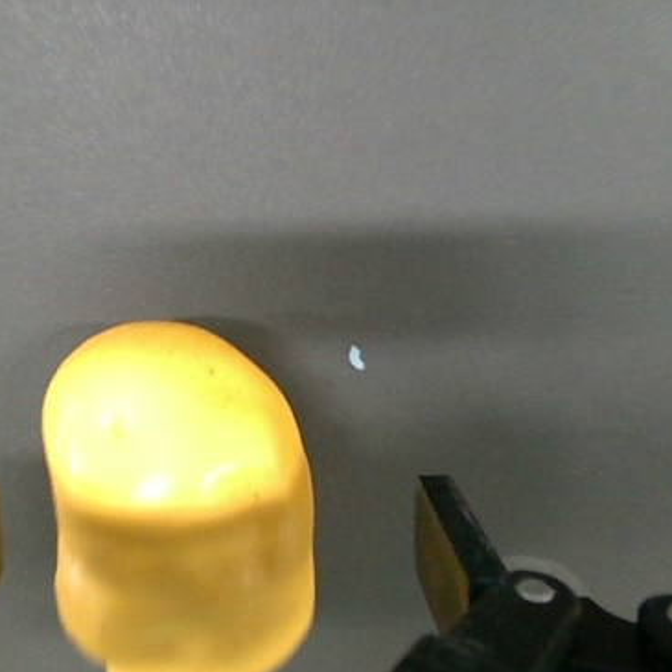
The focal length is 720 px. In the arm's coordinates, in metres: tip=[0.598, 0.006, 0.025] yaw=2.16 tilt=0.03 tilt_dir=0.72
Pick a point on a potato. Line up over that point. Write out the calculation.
Potato: at (181, 496)
Where the gripper would land: (209, 524)
Gap right in the picture ≈ -0.004 m
Gap up in the picture ≈ 0.015 m
Picture right, in the arm's axes = (cos(yaw), sin(yaw)) = (cos(2.16), sin(2.16)) = (-0.556, 0.831)
Picture up, in the arm's axes = (-sin(yaw), cos(yaw)) = (-0.831, -0.556)
Move = gap right * picture right + gap up * picture up = -0.004 * (-0.556, 0.831) + 0.015 * (-0.831, -0.556) = (-0.010, -0.012) m
Target = tip + move = (0.598, 0.006) + (-0.010, -0.012) = (0.588, -0.006) m
Distance to move = sqrt((-0.010)^2 + (-0.012)^2) = 0.016 m
Lined up already (within 0.02 m)? 0.016 < 0.02, so yes
